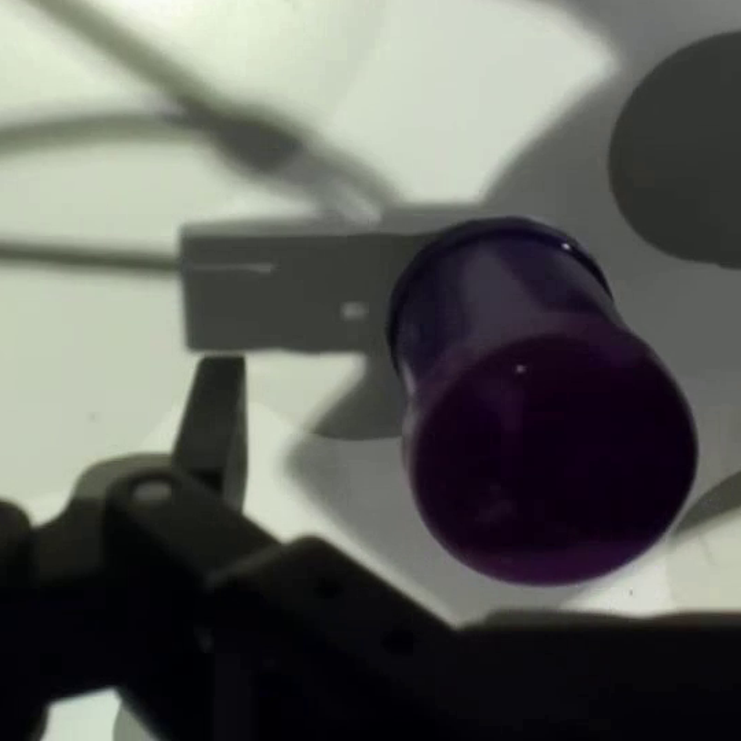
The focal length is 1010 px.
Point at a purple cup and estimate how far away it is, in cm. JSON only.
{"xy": [548, 416], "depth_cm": 13.9}
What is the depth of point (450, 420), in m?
0.141
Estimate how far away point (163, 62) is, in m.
0.189
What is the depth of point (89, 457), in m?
0.222
